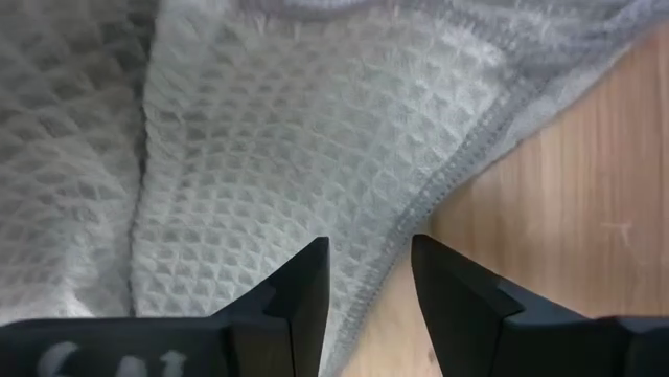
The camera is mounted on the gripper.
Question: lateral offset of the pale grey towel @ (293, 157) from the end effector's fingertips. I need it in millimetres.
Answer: Maybe 26 mm left.

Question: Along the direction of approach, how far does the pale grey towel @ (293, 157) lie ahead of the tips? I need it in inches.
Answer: Close to 0.9 in.

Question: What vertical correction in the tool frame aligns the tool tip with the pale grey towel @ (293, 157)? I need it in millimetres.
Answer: It's 25 mm up in the gripper's frame.

